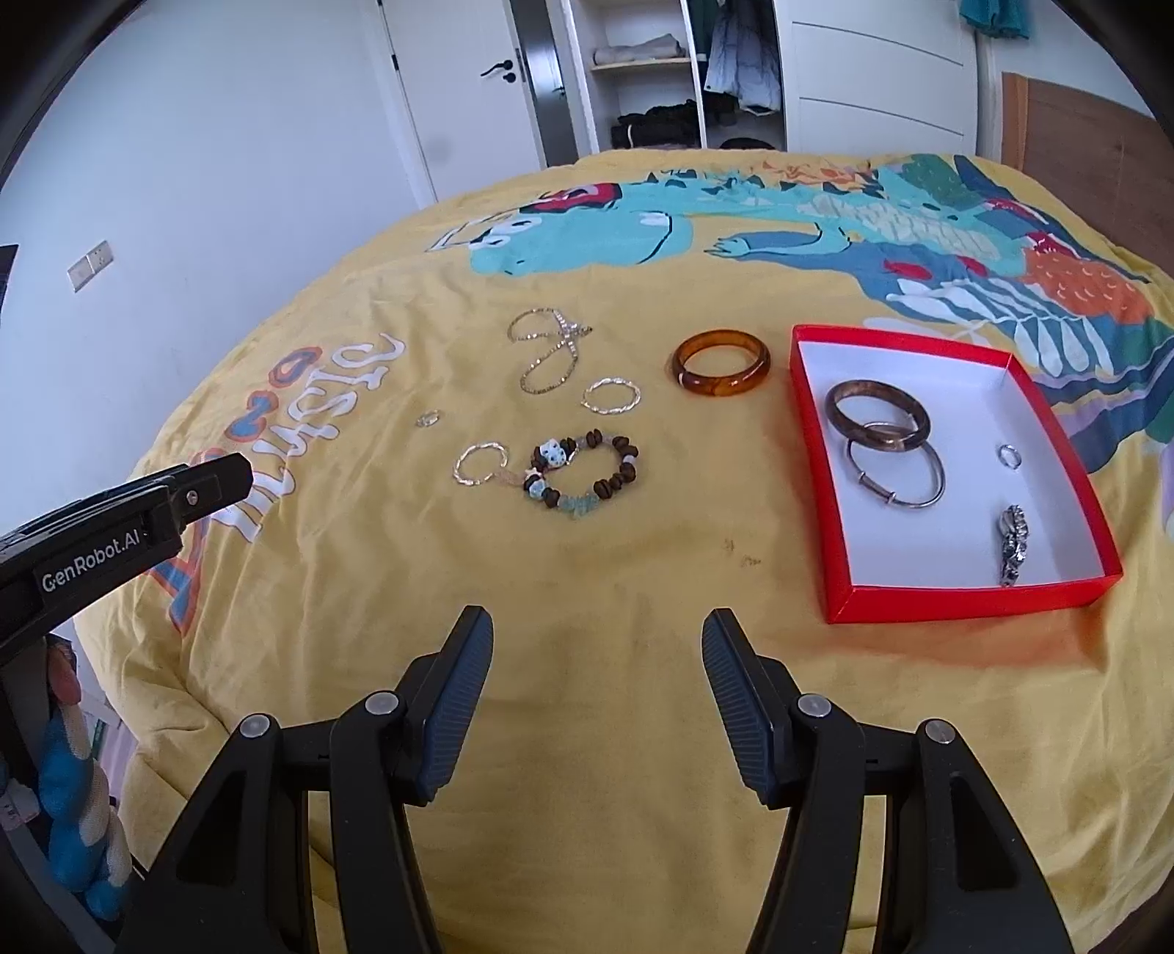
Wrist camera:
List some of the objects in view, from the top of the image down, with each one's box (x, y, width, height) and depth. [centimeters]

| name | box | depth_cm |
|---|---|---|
| dark brown bangle | [671, 329, 100, 67] | 29.9 |
| dark brown bangle | [825, 379, 105, 74] | 23.0 |
| brown beaded bracelet | [522, 429, 117, 87] | 28.0 |

